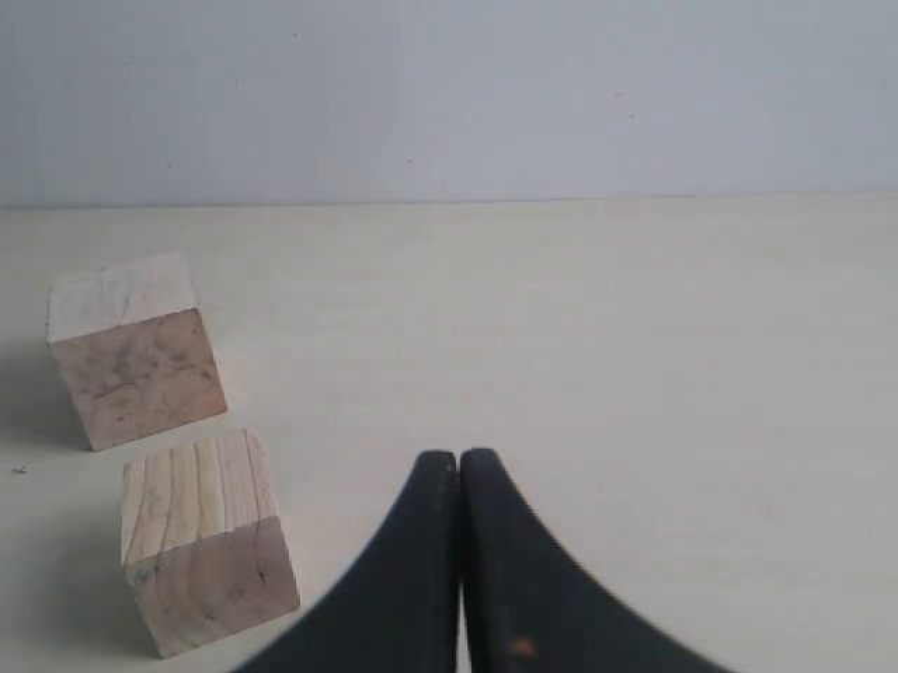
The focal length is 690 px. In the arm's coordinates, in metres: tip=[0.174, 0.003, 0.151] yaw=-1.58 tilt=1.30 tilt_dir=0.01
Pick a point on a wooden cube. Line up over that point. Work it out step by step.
Wooden cube: at (204, 547)
Spot straight below the gripper: below the image
Offset right in the image ≈ -0.101 m
Offset up in the image ≈ 0.090 m
Image right, in the arm's axes = (cos(yaw), sin(yaw)) = (cos(-1.58), sin(-1.58)) = (-0.009, -1.000)
Image up, in the arm's axes = (-sin(yaw), cos(yaw)) = (1.000, -0.009)
Move = offset right × image right + offset up × image up = -0.101 × (-0.009, -1.000) + 0.090 × (1.000, -0.009) = (0.091, 0.100) m
New position = tip + move = (0.174, 0.003) + (0.091, 0.100) = (0.265, 0.103) m
Length of the move = √(0.091² + 0.100²) = 0.135 m
Lined up already (within 0.02 m)? 0.135 ≥ 0.02, so no
